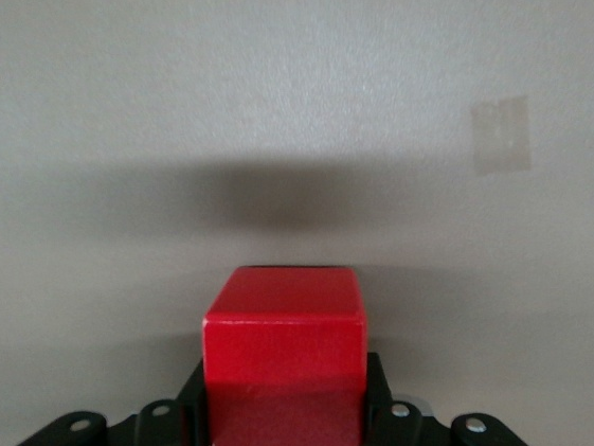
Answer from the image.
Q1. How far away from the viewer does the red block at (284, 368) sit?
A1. 124 mm.

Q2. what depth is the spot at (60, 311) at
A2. 177 mm.

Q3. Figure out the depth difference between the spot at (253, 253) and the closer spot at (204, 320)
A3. 45 mm.

